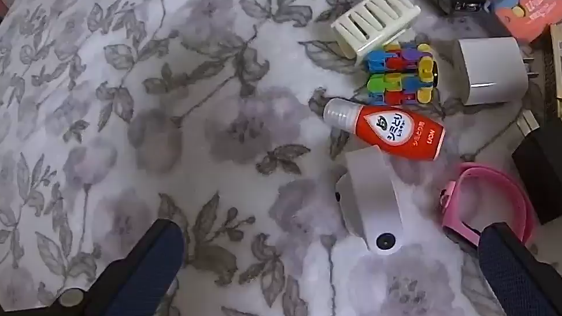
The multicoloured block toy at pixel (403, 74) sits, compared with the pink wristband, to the left in the photo.
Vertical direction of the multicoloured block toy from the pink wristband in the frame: up
